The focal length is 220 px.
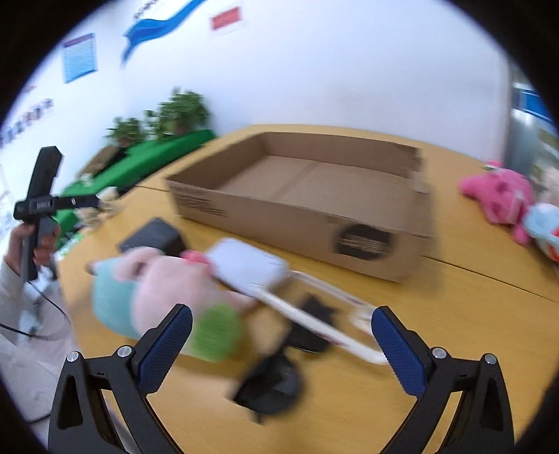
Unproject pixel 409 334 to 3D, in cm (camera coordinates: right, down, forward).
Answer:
(5.6, 4.1, 7.5)

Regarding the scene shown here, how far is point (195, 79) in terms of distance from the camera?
42.39 inches

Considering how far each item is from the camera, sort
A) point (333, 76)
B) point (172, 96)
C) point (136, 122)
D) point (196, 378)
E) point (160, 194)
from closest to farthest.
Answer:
point (196, 378) < point (160, 194) < point (333, 76) < point (172, 96) < point (136, 122)

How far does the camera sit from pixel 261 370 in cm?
18.1

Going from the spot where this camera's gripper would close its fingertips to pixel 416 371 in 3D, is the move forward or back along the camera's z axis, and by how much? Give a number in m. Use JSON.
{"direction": "back", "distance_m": 0.072}

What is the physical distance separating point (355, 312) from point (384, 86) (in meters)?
0.97

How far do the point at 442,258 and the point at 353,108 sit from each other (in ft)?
2.87

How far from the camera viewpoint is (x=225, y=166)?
0.50 meters

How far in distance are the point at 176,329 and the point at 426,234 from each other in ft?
0.75

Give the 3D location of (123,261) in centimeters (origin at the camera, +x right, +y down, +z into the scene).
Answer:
(-16.4, 2.2, 17.9)

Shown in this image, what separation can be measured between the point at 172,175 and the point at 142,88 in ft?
6.33

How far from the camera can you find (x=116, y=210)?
0.51m

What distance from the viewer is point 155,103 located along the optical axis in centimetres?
137.2

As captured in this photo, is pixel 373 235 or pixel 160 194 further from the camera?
pixel 160 194

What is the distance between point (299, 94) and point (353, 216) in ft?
2.94

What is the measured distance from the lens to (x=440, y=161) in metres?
0.56

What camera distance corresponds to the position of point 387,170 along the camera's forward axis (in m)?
0.48

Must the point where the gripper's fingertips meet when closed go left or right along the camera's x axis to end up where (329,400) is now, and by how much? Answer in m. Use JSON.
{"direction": "right", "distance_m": 0.044}

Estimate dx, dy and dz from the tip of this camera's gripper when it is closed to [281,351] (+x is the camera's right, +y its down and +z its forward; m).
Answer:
(0.000, 0.075, 0.069)

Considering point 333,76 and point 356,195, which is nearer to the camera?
point 356,195

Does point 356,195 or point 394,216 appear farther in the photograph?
point 356,195

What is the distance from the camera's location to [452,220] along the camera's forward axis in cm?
32.5

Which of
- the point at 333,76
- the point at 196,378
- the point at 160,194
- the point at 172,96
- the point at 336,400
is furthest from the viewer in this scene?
the point at 172,96

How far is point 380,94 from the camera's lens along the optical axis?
72.1 centimetres

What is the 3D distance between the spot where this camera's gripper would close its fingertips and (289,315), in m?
0.10

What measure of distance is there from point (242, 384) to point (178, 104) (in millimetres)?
1504

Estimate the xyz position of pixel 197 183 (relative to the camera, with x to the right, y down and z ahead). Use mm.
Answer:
(-187, -128, 443)
